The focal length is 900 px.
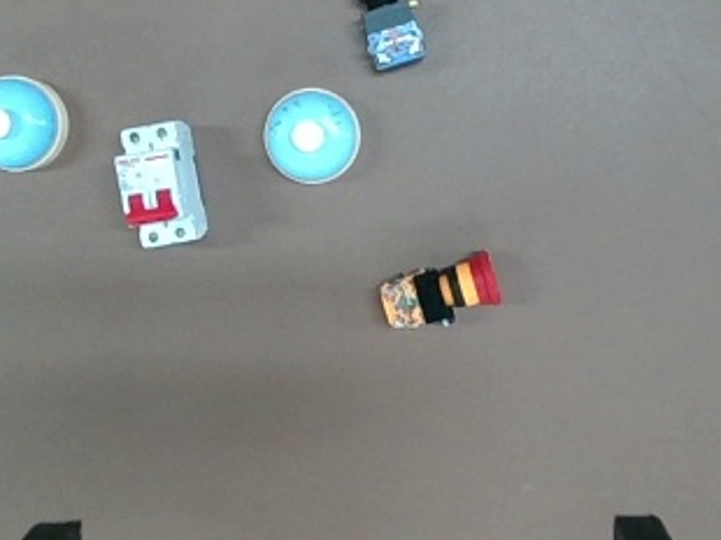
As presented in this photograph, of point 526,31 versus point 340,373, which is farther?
point 340,373

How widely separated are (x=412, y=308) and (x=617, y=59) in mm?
218

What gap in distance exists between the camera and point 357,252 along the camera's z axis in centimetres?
62.3

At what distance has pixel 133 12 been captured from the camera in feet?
1.983

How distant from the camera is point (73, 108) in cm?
61.6

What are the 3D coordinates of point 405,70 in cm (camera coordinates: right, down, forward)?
(3.1, -13.5, 60.3)

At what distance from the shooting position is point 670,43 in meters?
0.592

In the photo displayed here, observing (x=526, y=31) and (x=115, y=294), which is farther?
(x=115, y=294)

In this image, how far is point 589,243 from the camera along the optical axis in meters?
0.615

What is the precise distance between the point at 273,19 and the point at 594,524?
0.419m

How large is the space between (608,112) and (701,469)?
0.857ft

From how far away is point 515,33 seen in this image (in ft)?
1.955

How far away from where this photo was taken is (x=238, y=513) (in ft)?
2.149

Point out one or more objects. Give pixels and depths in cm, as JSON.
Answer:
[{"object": "red mushroom push button", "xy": [382, 12], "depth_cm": 57.0}, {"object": "orange-and-red push button", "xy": [440, 292], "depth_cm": 59.8}, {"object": "white circuit breaker", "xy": [163, 182], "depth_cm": 55.5}]

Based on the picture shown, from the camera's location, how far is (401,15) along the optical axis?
56.9 cm

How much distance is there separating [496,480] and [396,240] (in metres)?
0.185

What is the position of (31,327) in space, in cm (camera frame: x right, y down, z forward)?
(-22.8, 3.9, 64.0)
